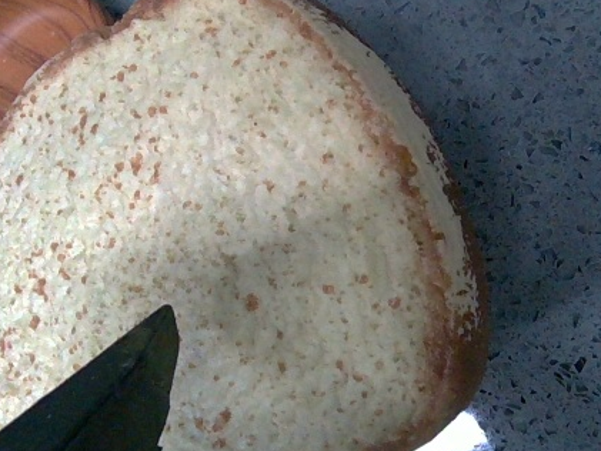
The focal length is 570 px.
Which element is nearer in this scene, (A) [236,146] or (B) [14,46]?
(A) [236,146]

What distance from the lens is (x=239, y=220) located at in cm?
10.5

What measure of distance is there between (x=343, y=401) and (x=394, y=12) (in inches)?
3.54

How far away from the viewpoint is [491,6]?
0.406ft

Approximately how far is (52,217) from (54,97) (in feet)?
0.087

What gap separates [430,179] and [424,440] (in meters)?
0.043

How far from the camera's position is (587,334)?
11.6cm

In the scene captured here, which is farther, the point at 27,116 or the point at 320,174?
the point at 27,116

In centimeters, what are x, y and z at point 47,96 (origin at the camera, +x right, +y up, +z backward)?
(-5.6, 2.9, -12.9)

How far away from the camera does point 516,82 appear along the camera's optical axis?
12.2 cm

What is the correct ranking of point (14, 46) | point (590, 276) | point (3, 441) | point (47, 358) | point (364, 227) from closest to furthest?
point (3, 441) → point (364, 227) → point (590, 276) → point (47, 358) → point (14, 46)

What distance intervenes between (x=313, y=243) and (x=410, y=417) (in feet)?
0.107

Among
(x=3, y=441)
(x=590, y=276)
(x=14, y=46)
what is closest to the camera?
(x=3, y=441)

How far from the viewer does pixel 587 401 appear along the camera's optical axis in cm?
11.7

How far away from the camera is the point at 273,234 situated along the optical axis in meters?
0.102

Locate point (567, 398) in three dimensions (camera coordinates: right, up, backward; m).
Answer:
(0.057, -0.037, -0.118)

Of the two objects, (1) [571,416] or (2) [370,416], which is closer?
(2) [370,416]

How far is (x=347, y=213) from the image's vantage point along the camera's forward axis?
94 millimetres

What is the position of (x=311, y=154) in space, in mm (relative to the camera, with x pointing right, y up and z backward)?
(2, 12, -96)

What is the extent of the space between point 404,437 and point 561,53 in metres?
0.086

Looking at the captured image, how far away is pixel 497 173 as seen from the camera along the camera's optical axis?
124mm

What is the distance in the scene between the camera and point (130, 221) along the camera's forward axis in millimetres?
119

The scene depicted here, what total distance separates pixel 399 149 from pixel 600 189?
2.14 inches
